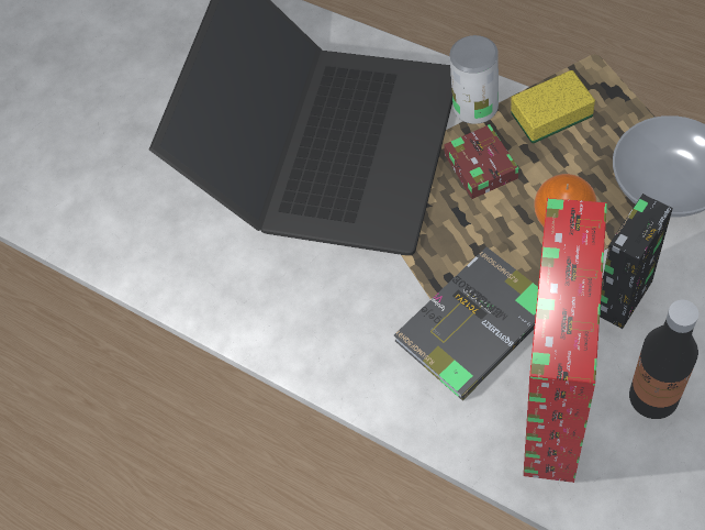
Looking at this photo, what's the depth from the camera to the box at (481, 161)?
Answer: ~1.39 m
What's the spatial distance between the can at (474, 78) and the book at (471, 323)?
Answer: ~0.34 m
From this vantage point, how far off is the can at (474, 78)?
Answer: ~1.36 m
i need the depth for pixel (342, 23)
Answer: ~1.58 m
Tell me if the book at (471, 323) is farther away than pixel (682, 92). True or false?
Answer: false
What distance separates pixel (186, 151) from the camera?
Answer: ~1.32 m
